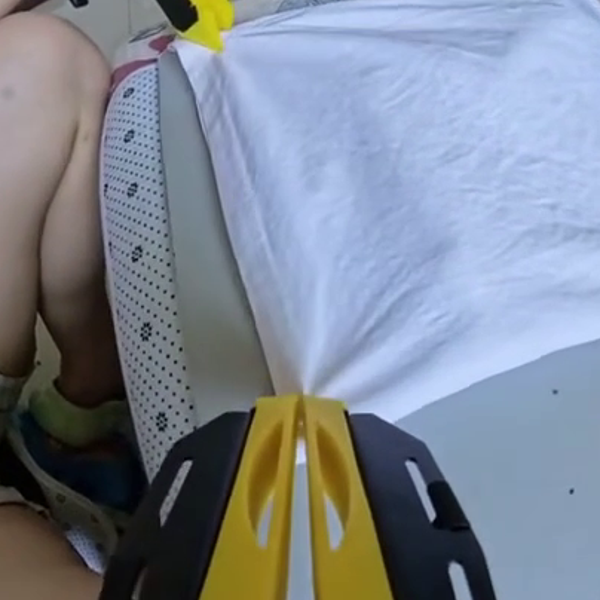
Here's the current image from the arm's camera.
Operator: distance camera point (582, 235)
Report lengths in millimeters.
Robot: 295 millimeters
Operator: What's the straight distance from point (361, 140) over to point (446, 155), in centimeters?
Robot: 6.9 centimeters
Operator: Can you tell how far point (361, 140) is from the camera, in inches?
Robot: 13.7 inches
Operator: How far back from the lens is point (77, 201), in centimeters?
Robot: 50.6 centimeters
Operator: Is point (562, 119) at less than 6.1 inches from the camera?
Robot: no
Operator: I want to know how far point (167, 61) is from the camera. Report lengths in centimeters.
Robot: 48.0 centimeters
